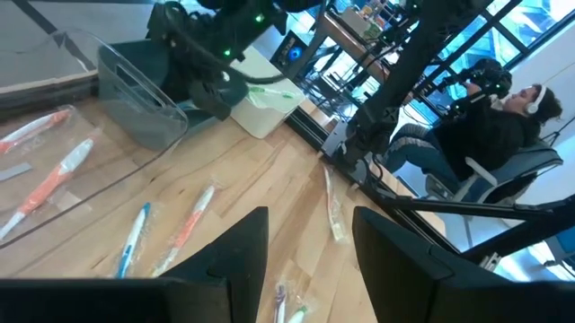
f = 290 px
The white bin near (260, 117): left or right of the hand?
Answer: left
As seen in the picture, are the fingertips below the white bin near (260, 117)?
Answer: yes
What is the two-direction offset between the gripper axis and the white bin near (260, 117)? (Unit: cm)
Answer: left by 6.4 centimetres; down by 4.7 centimetres
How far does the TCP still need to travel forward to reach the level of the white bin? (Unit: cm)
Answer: 43.3 centimetres
